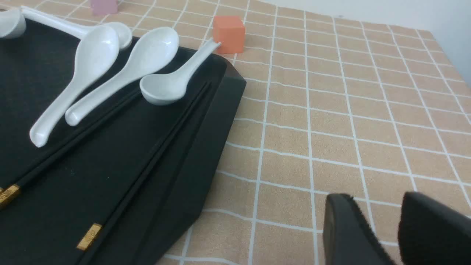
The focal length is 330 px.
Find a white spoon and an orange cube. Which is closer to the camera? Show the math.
White spoon: pixel (98, 46), depth: about 37.6 cm
Orange cube: pixel (228, 25), depth: about 41.6 cm
Depths: 37.6 < 41.6
Closer: white spoon
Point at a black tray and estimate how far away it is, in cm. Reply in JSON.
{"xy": [74, 197], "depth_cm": 26.3}
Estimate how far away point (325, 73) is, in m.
0.429
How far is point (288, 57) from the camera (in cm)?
44.7
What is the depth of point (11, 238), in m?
0.234
